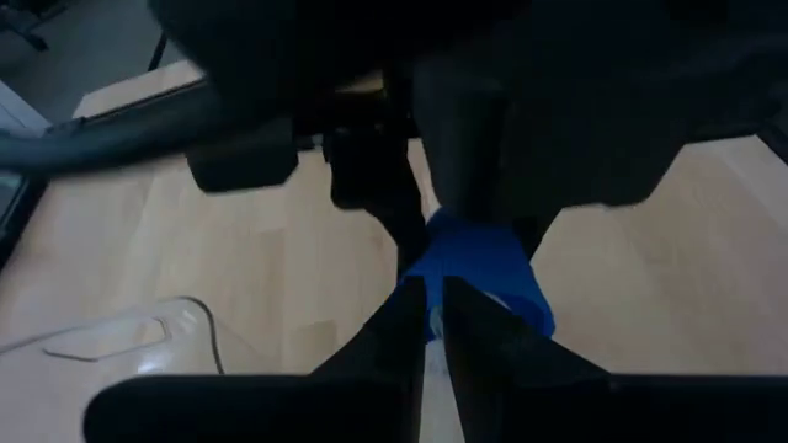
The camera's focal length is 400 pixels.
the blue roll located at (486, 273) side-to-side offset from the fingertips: 0.020 m right
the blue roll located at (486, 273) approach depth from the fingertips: 0.024 m
